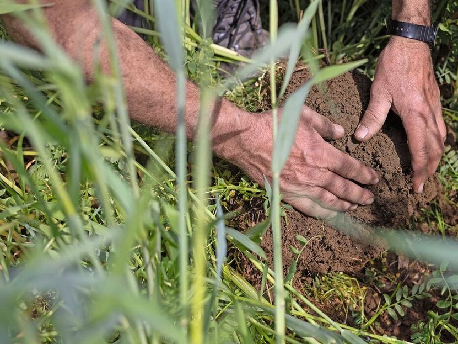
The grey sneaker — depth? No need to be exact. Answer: 118 centimeters
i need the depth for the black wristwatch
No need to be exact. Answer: 100 centimeters
